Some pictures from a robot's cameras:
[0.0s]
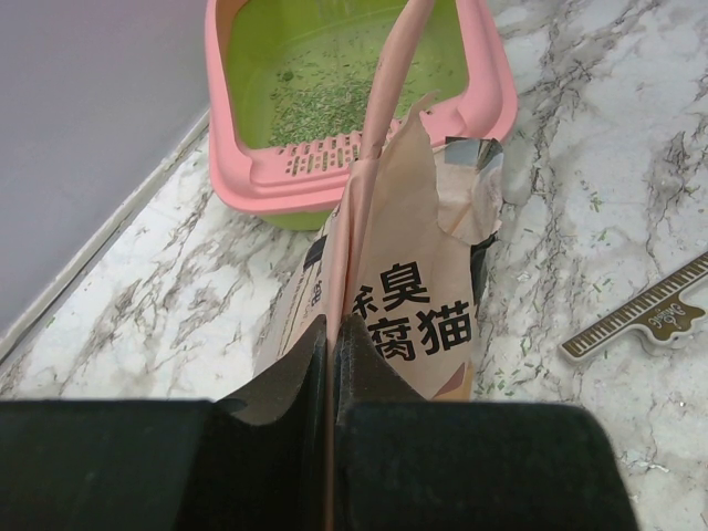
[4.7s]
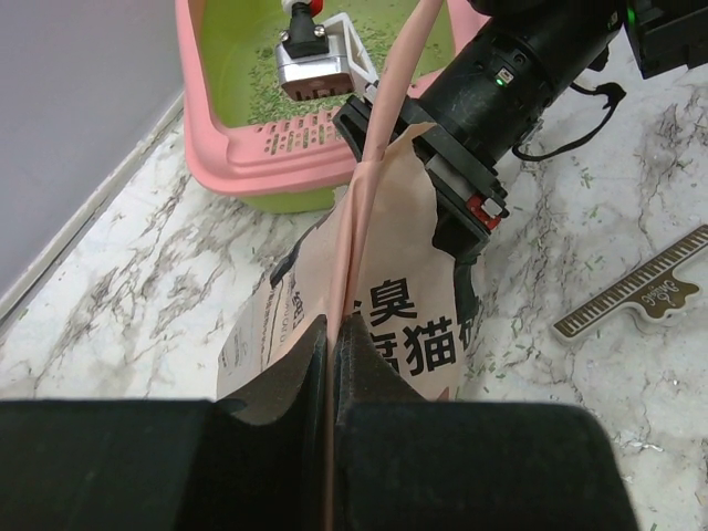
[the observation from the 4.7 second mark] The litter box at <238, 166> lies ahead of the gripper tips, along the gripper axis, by 0.203 m.
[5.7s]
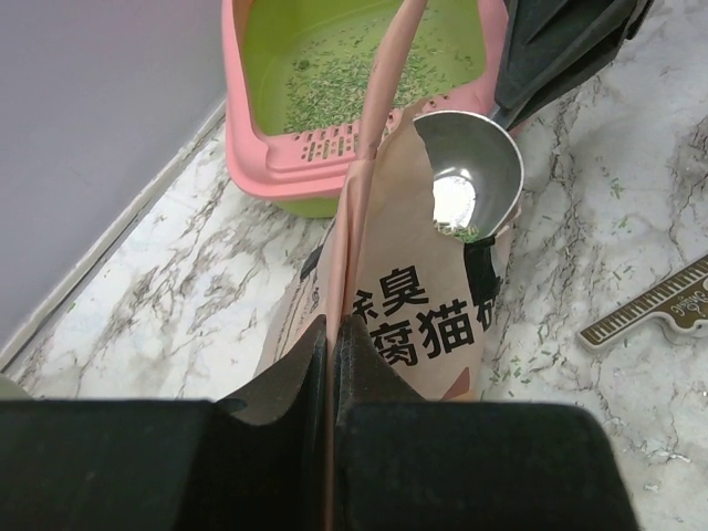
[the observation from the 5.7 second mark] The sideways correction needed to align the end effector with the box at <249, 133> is 0.085 m to the left.
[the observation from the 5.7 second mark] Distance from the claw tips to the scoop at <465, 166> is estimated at 0.154 m.
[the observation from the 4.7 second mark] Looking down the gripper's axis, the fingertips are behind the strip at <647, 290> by 0.106 m.
